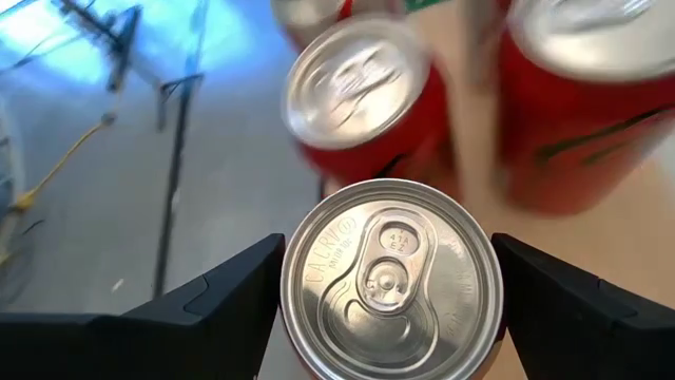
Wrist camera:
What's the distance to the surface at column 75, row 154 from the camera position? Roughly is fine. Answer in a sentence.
The estimated depth of the surface at column 75, row 154 from the camera is 2148 mm.
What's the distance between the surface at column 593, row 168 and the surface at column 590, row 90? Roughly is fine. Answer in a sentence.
The straight-line distance between the surface at column 593, row 168 and the surface at column 590, row 90 is 48 mm.
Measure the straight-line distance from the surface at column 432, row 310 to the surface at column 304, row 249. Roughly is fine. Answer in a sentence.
In the real scene, the surface at column 432, row 310 and the surface at column 304, row 249 are separated by 37 mm, point to point.
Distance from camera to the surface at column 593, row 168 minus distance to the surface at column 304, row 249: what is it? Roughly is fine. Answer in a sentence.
The extra depth of the surface at column 593, row 168 over the surface at column 304, row 249 is 38 mm.
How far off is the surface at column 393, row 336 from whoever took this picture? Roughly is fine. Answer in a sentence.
The z-distance from the camera to the surface at column 393, row 336 is 83 mm.
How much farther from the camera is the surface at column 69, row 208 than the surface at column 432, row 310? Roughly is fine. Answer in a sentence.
In this image, the surface at column 69, row 208 is behind the surface at column 432, row 310 by roughly 1891 mm.
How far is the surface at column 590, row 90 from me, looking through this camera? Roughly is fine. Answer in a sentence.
In this image, the depth of the surface at column 590, row 90 is roughly 97 mm.
